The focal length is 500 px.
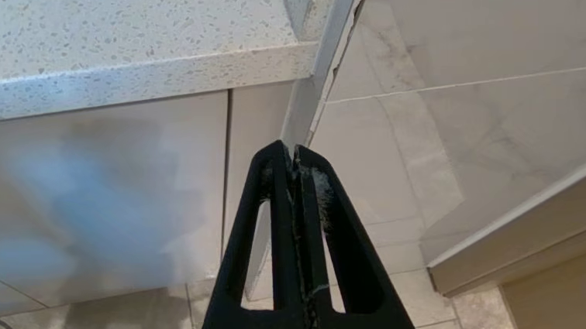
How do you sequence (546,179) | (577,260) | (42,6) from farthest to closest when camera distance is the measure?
(577,260)
(546,179)
(42,6)

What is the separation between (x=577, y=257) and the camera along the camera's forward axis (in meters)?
0.767

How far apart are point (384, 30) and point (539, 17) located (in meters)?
0.096

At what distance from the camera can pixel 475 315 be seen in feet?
3.086

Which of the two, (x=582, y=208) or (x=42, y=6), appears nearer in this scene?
(x=42, y=6)

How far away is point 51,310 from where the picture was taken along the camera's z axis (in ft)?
3.036

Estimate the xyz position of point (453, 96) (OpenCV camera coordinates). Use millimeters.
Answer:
(114, -49, 376)

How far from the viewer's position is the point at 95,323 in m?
0.923

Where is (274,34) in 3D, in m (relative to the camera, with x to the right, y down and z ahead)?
(-0.012, -0.076, 0.299)

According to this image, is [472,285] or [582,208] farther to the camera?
[472,285]

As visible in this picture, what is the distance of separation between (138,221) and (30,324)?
0.531 meters

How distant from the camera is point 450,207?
2.097 feet

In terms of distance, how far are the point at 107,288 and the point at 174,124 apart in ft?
1.888

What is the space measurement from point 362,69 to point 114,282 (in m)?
0.665

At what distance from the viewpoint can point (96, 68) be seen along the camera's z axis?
0.276 m

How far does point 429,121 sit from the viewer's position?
16.00 inches

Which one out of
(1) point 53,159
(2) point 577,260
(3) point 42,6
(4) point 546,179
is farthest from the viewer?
(2) point 577,260

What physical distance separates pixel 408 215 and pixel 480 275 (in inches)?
10.11

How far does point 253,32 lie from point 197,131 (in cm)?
12.4

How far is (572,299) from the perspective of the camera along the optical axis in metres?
0.798

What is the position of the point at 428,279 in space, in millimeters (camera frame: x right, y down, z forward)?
(246, 212, 952)

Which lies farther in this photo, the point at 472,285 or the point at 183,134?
the point at 472,285

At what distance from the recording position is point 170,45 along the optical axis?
0.287m
